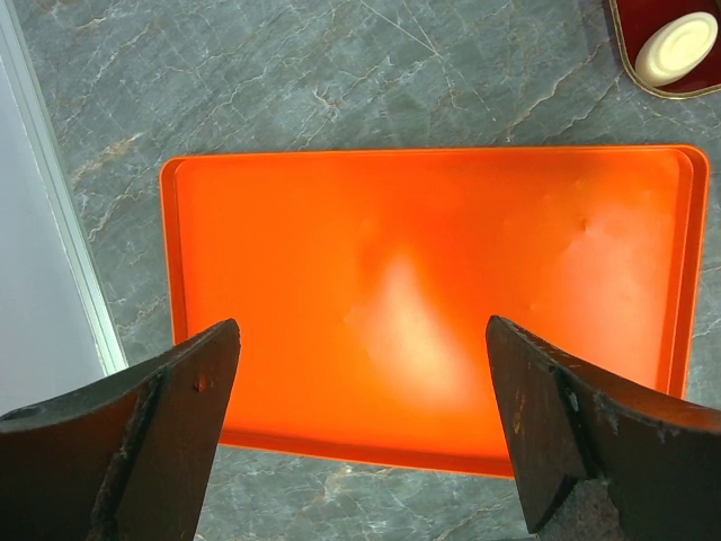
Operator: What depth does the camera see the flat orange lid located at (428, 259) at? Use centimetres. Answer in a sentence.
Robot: It's 27.6 cm away.
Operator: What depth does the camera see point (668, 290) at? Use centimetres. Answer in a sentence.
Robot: It's 25.1 cm away.
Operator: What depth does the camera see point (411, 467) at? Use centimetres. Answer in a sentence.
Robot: It's 29.8 cm away.
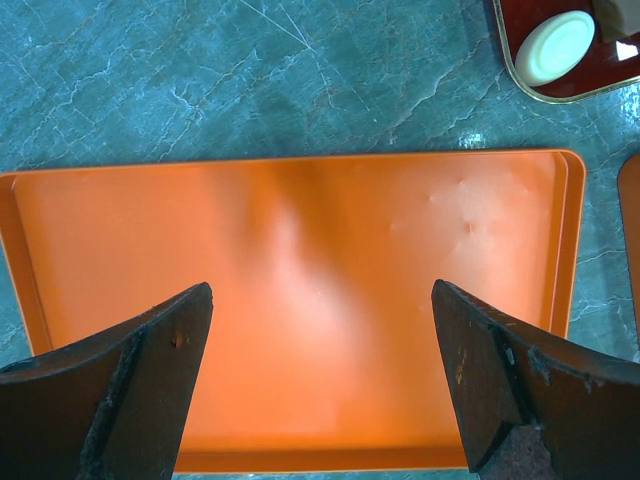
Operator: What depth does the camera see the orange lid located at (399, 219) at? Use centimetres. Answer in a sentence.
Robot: It's 22.5 cm away.
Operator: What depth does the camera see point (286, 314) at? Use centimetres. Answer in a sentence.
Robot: It's 24.2 cm away.
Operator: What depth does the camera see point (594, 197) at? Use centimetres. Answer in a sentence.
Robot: It's 22.1 cm away.
